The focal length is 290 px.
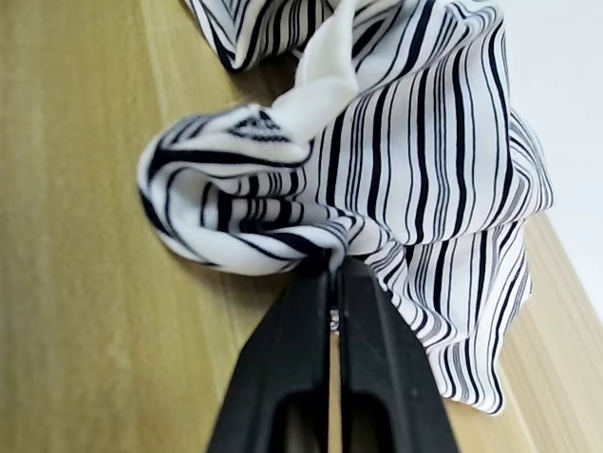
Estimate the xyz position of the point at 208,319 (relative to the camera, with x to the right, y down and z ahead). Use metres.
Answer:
(-0.029, 0.029, 0.088)

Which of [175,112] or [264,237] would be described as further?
[175,112]

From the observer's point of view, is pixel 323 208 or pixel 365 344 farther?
pixel 323 208

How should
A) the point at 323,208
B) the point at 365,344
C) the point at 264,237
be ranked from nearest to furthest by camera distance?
the point at 365,344 → the point at 264,237 → the point at 323,208

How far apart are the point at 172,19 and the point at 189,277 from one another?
11.2cm

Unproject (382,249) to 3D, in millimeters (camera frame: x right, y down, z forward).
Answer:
(33, 9, 116)

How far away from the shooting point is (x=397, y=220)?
119 mm

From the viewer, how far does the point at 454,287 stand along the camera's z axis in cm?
13.9

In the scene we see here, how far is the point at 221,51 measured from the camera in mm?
130

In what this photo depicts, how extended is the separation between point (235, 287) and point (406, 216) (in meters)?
0.075

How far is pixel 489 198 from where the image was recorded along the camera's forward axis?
0.385ft

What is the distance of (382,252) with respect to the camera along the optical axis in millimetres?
116

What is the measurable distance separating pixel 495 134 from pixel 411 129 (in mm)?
32

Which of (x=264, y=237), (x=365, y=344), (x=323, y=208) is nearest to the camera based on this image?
(x=365, y=344)

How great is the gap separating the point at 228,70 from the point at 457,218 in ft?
0.389

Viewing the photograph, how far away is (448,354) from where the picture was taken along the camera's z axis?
14.4 centimetres

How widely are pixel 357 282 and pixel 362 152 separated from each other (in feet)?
0.201

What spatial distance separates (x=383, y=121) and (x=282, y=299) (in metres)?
0.081

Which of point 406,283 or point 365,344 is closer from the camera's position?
point 365,344

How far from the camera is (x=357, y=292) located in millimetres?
70

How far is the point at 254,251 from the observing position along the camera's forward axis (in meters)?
0.078

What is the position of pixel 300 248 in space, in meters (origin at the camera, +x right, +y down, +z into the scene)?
(0.000, 0.006, 0.078)

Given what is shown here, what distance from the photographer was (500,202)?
4.64 inches
